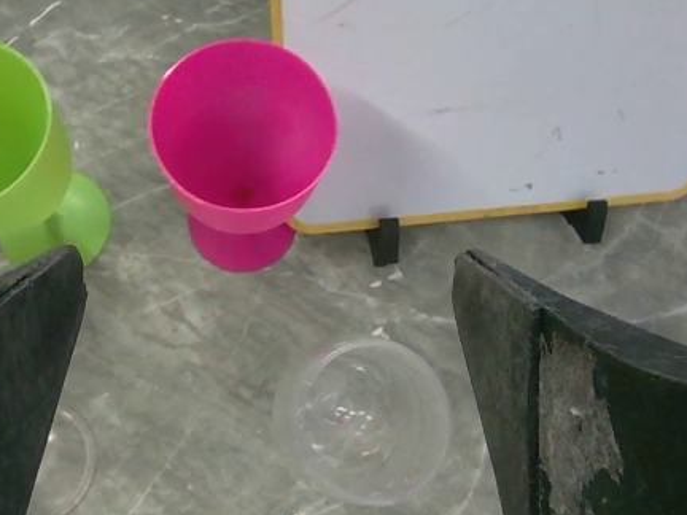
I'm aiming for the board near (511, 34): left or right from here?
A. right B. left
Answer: A. right
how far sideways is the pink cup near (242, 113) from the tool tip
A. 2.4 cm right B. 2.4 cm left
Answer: B. 2.4 cm left
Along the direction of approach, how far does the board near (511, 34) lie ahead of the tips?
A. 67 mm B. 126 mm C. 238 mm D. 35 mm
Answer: C. 238 mm
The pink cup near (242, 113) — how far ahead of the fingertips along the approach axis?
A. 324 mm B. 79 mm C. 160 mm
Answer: C. 160 mm
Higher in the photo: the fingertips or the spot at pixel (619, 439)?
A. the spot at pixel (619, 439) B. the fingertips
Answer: B. the fingertips
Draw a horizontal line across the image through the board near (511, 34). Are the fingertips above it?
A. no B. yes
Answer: A. no
